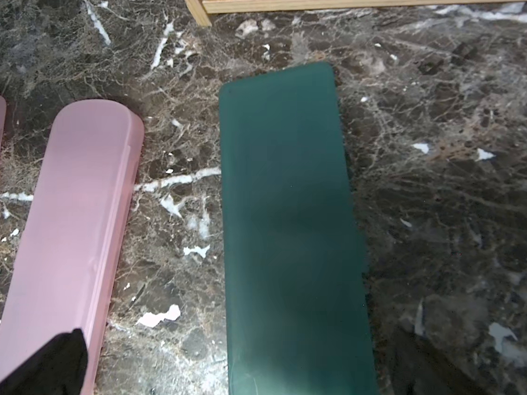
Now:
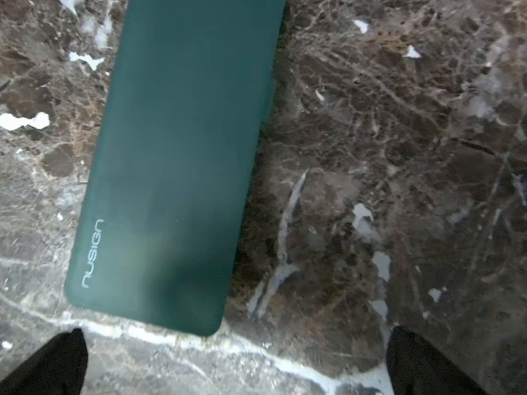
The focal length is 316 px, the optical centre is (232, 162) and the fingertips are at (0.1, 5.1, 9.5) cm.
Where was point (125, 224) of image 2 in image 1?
out of view
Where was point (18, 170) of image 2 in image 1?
[165, 361]
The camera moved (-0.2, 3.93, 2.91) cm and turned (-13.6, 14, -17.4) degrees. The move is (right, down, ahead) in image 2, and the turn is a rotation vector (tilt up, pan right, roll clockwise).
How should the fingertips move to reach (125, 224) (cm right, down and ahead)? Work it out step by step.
In image 1: out of view, so can't triangulate
Depth ≈ 13.2 cm
Right of the camera ≈ -4.5 cm
Down from the camera ≈ 2.4 cm
Offset = (right, down, depth) − fingertips = (-4.5, 2.4, 13.2) − (0.1, 5.1, 9.5) = (-4.6, -2.7, 3.7) cm
Between the fingers? no
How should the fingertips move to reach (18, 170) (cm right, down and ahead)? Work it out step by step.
In image 1: (165, 361)
Lens distortion: small, but non-square pixels can throw off triangulation
Depth ≈ 16.4 cm
Right of the camera = (x − centre x) × depth ÷ focal length = (18 − 232) × 16.4 ÷ 316 = -11.1 cm
Down from the camera = (y − centre y) × depth ÷ focal length = (170 − 162) × 16.4 ÷ 316 = 0.4 cm
Offset = (right, down, depth) − fingertips = (-11.1, 0.4, 16.4) − (0.1, 5.1, 9.5) = (-11.2, -4.7, 6.9) cm
Between the fingers? no
